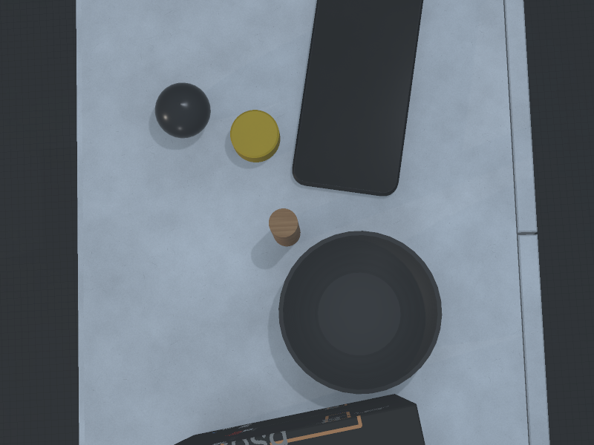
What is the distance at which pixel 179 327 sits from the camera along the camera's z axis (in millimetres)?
807

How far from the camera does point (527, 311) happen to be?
800mm

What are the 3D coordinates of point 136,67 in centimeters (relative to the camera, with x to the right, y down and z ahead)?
(-11.9, -11.4, 83.2)

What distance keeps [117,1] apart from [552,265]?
141.3 cm

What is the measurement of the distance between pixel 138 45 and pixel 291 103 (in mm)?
122

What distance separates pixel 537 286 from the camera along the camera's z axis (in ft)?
2.631

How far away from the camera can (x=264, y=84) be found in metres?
0.827

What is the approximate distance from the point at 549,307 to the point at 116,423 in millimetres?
1413

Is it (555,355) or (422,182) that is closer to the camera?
(422,182)

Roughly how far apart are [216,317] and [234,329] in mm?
15

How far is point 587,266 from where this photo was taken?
208.8cm

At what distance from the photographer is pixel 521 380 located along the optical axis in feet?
2.604

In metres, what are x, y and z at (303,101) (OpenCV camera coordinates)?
(0.005, -0.087, 0.817)

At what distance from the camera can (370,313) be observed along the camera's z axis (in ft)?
2.623

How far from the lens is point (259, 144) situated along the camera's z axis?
0.801 m

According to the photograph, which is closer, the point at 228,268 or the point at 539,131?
the point at 228,268

